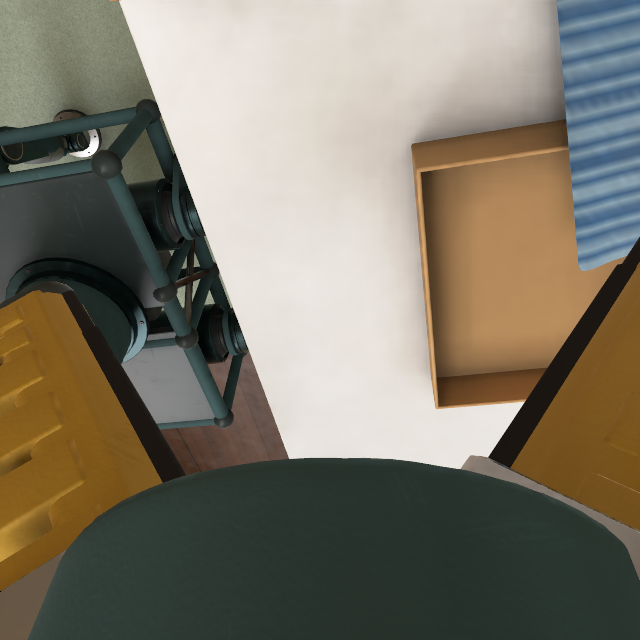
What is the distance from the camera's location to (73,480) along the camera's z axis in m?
0.072

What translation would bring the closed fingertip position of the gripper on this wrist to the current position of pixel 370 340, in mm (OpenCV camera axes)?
(36, 21, 352)

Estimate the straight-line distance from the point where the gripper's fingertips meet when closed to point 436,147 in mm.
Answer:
258

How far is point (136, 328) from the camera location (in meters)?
0.788

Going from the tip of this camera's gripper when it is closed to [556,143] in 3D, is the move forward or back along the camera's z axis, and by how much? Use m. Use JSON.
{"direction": "forward", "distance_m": 0.201}

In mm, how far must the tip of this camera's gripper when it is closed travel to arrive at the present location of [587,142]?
251

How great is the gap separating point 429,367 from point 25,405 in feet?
1.404

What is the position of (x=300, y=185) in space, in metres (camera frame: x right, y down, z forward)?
(-0.013, -0.092, 0.380)

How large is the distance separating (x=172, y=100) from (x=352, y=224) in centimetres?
14.4

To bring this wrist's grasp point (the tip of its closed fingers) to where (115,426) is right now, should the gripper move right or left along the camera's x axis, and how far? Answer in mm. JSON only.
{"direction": "left", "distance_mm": 36}

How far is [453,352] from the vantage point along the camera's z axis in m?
0.469

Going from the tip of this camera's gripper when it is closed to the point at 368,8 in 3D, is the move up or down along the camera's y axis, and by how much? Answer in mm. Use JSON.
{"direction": "up", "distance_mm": 170}

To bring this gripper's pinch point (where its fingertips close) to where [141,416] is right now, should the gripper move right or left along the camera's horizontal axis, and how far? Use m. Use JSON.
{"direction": "left", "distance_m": 0.033}

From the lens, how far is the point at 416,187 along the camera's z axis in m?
0.345

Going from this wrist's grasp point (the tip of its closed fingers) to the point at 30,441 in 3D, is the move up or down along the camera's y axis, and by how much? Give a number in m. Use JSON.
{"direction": "down", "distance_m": 0.021}

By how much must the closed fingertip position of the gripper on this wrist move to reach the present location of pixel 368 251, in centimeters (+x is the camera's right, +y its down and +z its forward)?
(3.0, -4.7, 29.4)

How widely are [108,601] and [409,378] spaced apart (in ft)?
1.529

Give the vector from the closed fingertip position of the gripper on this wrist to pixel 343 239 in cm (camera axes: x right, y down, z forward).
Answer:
(1.1, -5.5, 28.8)

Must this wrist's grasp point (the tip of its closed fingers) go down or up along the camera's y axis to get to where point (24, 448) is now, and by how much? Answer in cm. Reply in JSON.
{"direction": "down", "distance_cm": 2.2}

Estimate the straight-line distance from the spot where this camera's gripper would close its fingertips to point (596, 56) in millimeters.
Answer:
254
